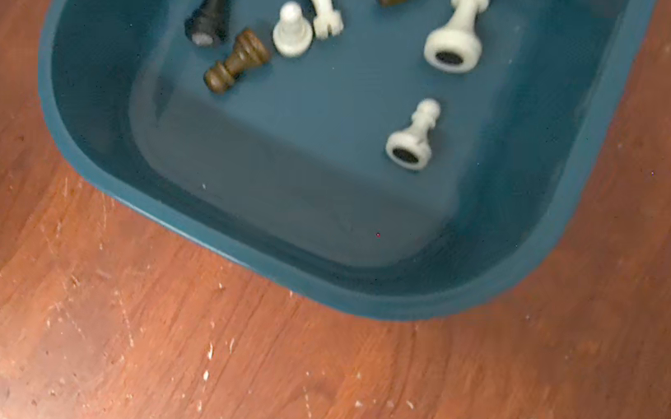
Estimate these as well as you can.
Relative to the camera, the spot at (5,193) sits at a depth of 223 millimeters.
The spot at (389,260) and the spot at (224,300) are 64 millimeters apart.
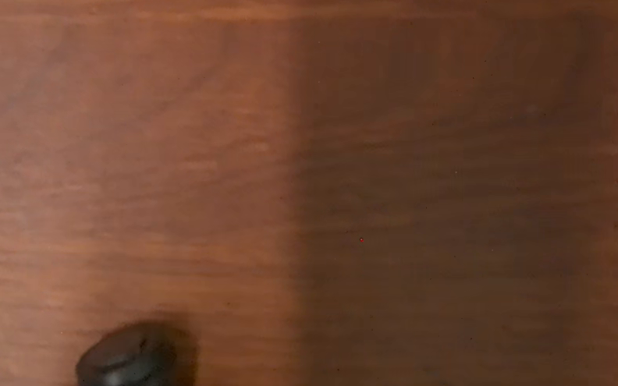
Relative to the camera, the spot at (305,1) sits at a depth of 94 millimeters.
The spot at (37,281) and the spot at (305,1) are 67 millimeters apart.
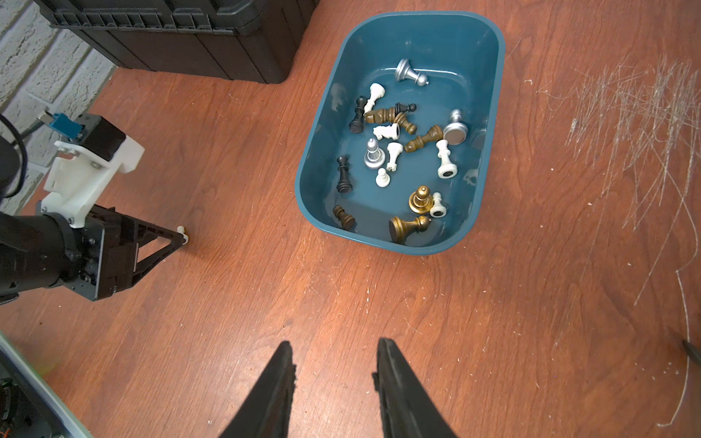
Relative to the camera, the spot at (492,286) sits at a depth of 241 millimeters.
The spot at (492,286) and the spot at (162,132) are 511 millimeters apart.
